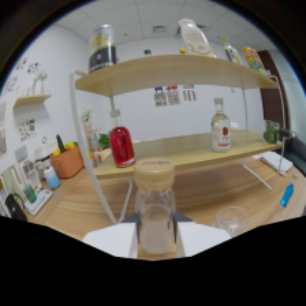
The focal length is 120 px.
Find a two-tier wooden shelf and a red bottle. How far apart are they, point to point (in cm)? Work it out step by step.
Two-tier wooden shelf: at (178, 68), depth: about 16.8 cm
Red bottle: at (122, 146), depth: about 19.0 cm
Difference across the image: about 16.8 cm
Depth difference = 19.0 - 16.8 = 2.2 cm
Total distance = sqrt(difference across the image^2 + depth difference^2) = sqrt(16.8^2 + 2.2^2) = 16.9 cm
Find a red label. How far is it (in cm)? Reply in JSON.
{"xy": [220, 128], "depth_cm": 17.9}
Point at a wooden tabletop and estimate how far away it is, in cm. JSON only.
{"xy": [205, 194], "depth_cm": 31.6}
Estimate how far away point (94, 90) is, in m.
0.209
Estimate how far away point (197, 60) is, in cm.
12.7
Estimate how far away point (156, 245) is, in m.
0.107
